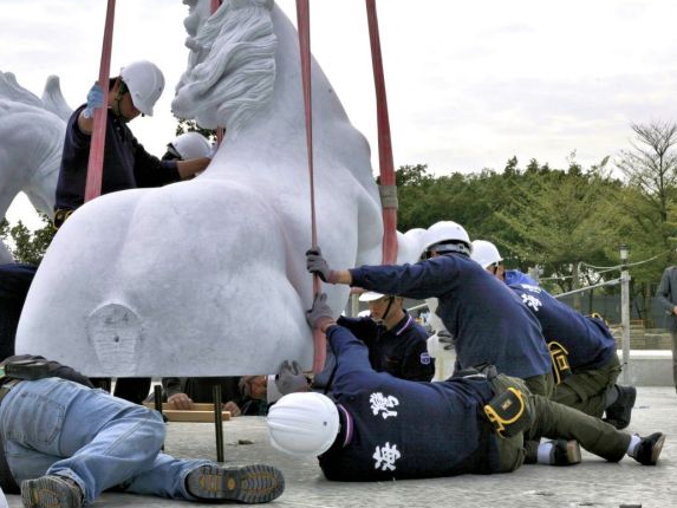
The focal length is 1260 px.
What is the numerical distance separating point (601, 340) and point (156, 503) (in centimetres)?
355

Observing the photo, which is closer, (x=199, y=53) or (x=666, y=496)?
(x=666, y=496)

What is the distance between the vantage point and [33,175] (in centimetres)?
899

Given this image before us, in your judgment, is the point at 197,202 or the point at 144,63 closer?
the point at 197,202

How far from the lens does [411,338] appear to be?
6925mm

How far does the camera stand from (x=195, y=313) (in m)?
5.83

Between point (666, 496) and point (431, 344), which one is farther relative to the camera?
point (431, 344)

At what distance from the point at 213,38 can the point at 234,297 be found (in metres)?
1.74

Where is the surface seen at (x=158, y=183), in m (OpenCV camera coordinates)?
(-1.08, -0.42, 7.56)

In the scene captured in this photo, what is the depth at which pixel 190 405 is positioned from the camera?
9123 mm

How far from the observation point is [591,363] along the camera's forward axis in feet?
24.1

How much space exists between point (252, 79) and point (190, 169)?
987mm

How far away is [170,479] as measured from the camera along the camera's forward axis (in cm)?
472

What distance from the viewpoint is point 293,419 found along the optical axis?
16.1 ft

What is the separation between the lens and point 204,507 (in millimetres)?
4520

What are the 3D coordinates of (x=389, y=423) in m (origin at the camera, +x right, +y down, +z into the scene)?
(0.21, 0.71, 5.32)

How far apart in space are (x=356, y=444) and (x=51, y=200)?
442 cm

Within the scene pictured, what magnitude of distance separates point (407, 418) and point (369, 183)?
83.9 inches

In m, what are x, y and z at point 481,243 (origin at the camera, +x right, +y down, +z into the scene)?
(0.95, -0.07, 8.42)

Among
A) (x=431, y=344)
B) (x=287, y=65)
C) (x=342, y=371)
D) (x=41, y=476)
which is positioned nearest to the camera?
(x=41, y=476)

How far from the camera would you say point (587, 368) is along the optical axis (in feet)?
24.2

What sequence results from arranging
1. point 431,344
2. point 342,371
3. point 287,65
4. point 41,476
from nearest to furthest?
point 41,476, point 342,371, point 287,65, point 431,344

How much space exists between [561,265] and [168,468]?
38370mm
